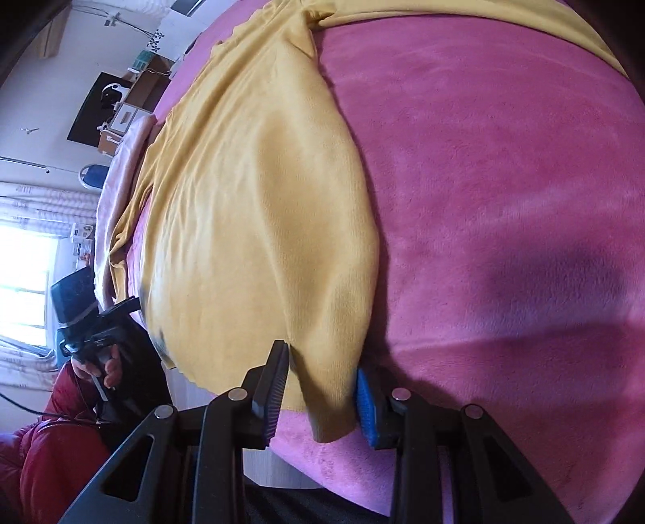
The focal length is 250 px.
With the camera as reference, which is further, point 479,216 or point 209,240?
point 209,240

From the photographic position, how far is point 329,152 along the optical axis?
12.0 centimetres

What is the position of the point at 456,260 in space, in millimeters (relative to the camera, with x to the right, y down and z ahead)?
(53, -8, 85)

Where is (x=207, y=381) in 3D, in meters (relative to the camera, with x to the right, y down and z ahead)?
(-0.093, 0.083, 0.181)

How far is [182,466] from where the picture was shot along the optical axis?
0.051 meters

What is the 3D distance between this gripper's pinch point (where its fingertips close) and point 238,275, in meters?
0.074

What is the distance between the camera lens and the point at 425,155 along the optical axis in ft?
0.304

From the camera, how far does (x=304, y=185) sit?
5.12 inches

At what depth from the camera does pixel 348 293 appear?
10.4cm

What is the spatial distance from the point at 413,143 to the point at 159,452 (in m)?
0.149

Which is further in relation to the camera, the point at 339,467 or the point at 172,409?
the point at 339,467

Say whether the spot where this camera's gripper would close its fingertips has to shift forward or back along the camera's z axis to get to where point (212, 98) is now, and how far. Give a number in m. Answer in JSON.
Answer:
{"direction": "forward", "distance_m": 0.091}

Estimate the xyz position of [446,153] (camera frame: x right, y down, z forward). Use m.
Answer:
(0.055, -0.055, 0.087)

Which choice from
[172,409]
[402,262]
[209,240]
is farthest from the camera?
[209,240]

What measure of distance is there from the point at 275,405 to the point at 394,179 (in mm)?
105

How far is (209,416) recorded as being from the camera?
6.2 centimetres

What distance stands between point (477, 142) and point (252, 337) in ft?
0.525

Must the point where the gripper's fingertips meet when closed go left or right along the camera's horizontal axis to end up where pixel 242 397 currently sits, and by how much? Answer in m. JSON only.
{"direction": "left", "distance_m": 0.026}

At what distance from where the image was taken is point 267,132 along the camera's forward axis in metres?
0.150

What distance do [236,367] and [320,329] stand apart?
83 mm

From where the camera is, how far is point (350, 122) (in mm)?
116

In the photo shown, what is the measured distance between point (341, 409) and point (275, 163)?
142 mm

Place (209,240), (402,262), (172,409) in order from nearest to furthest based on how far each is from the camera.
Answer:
(172,409) → (402,262) → (209,240)

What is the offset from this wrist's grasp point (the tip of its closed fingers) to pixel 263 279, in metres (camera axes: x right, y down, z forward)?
(-0.033, -0.038, 0.016)

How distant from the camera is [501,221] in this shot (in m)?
0.072

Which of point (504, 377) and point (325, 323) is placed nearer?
point (504, 377)
